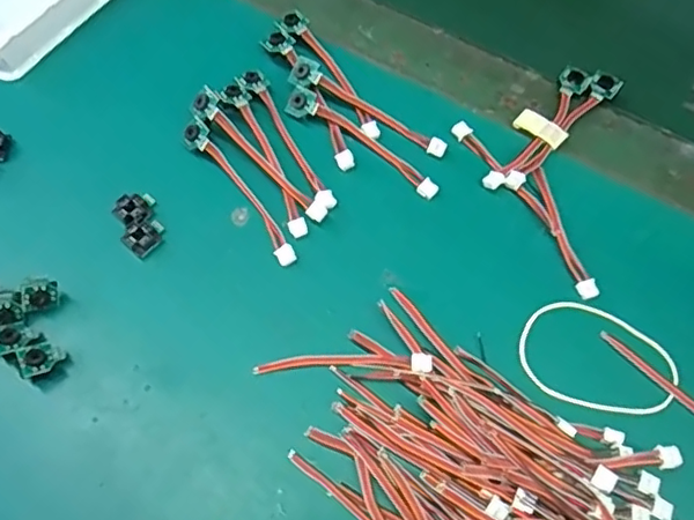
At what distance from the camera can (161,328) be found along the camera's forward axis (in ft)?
0.949

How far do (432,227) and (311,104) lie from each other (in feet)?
0.291

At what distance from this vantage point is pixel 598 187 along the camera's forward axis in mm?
323

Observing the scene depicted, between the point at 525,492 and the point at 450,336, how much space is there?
7.1 cm

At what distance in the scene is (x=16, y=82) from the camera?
348 millimetres

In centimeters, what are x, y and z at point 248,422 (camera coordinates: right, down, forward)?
(-4.1, 6.8, 27.2)

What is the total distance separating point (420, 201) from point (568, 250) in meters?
0.073

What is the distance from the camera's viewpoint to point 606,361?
0.934ft

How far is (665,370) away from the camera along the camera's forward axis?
0.282 m

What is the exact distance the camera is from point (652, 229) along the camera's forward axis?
1.028 ft

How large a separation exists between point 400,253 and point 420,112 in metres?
0.083

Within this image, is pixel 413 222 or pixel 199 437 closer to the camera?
pixel 199 437

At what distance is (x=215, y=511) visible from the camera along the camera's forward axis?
25.4cm

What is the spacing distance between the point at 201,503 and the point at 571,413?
15.5 centimetres

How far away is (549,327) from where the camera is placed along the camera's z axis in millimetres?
290

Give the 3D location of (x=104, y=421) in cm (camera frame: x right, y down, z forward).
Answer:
(-10.0, 6.7, 27.0)

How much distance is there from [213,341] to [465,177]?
14.5 centimetres

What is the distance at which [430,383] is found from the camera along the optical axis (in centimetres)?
26.4

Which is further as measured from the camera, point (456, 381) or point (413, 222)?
point (413, 222)

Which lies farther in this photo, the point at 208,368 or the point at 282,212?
the point at 282,212

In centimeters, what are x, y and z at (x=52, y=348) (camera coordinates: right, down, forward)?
(-12.6, 3.8, 27.9)
